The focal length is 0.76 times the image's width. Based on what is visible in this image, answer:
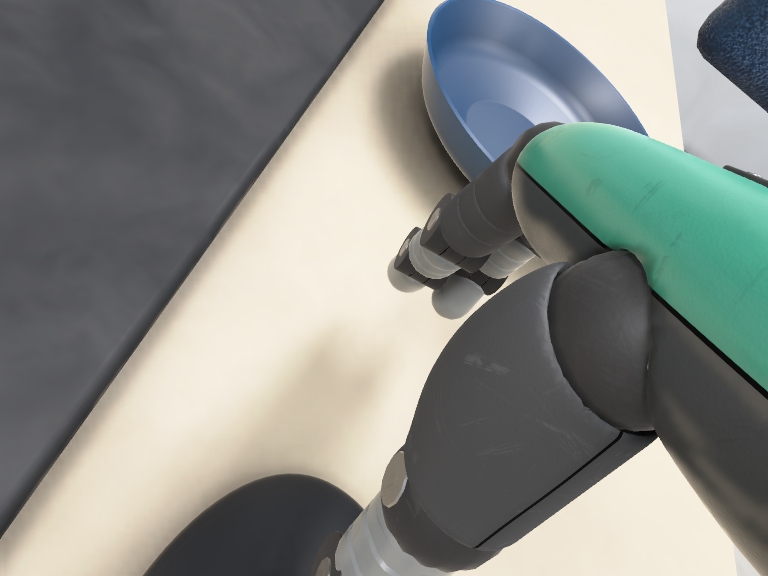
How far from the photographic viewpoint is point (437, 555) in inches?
4.80

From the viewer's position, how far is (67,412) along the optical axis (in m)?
0.196

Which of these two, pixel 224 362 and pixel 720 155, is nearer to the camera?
pixel 224 362

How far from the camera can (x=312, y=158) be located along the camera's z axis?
0.341 m

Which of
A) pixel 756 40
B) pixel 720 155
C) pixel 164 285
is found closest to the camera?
pixel 164 285

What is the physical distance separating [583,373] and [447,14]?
1.271 ft

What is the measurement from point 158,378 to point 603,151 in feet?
0.619

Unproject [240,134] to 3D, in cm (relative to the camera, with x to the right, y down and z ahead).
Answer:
(-7.2, -7.7, 29.7)

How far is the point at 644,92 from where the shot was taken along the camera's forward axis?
2.183ft

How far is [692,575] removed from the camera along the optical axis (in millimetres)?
332

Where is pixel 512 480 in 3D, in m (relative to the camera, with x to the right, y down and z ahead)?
(0.023, 0.034, 0.104)

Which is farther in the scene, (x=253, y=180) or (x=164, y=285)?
(x=253, y=180)

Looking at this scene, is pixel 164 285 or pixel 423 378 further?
pixel 423 378

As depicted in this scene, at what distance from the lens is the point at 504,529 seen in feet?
0.371

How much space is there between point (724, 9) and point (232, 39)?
2.748ft

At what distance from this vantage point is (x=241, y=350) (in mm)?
259

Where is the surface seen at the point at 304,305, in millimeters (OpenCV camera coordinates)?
(-39, 9, 288)

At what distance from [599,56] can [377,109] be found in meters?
0.376

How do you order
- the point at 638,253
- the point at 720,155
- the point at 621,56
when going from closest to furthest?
1. the point at 638,253
2. the point at 621,56
3. the point at 720,155

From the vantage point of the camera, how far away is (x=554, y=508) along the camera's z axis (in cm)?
11.0

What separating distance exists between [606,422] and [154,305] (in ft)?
0.607

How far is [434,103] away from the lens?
0.369m

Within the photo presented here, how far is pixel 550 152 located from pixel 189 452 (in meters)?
0.174
